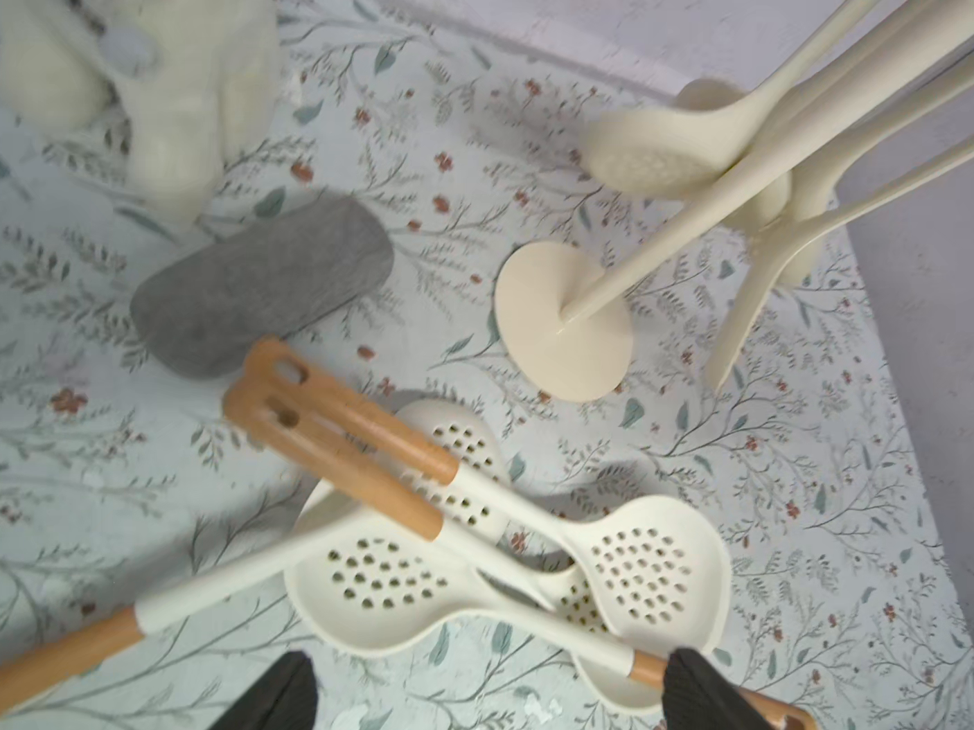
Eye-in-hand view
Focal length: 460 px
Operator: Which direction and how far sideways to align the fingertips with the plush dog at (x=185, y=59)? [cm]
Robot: Something like 16.0 centimeters left.
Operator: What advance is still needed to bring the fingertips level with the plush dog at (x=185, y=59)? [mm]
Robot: 224 millimeters from the fingertips.
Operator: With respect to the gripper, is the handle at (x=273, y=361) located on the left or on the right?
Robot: For the handle at (x=273, y=361), it's left.
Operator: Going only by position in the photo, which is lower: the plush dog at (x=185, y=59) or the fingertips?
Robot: The fingertips are lower in the photo.
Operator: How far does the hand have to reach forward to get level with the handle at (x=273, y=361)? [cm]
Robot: 14.4 centimeters or so.
